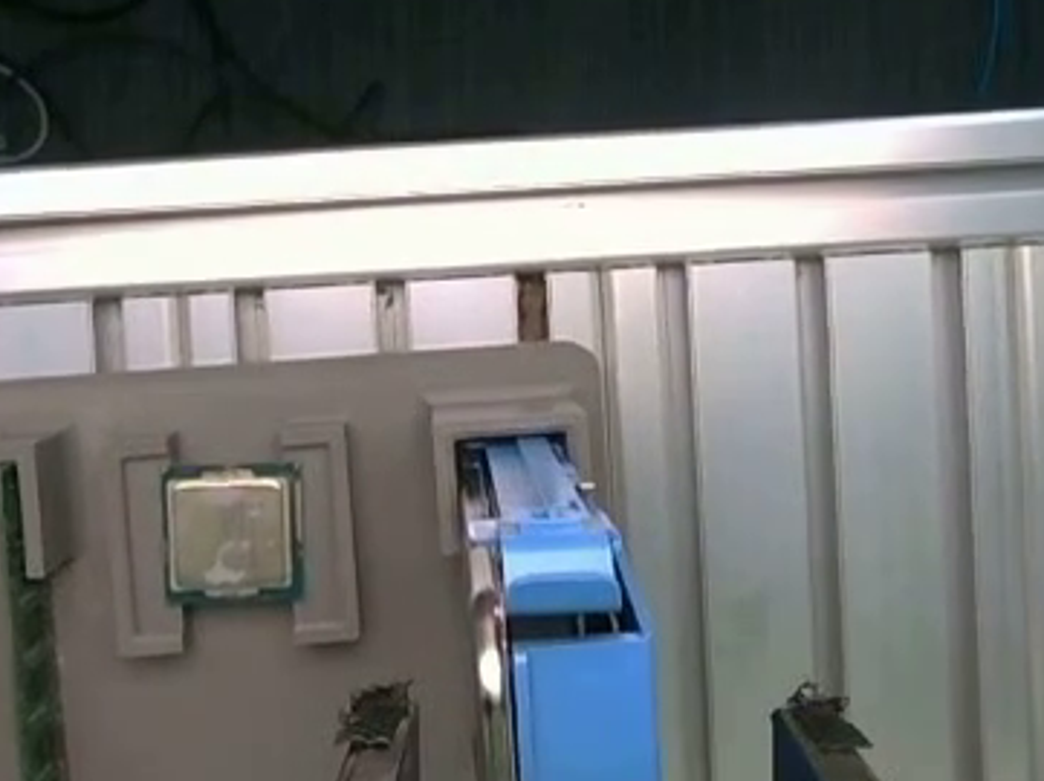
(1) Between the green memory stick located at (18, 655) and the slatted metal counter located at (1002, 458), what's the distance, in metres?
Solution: About 0.275 m.
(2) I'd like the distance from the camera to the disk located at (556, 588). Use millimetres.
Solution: About 161 mm.
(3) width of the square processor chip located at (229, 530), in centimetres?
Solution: About 3.5 cm.
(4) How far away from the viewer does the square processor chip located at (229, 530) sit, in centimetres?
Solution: About 30.2 cm.
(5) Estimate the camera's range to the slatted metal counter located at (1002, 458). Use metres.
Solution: About 0.329 m.
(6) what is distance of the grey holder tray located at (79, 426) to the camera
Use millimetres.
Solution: About 311 mm.
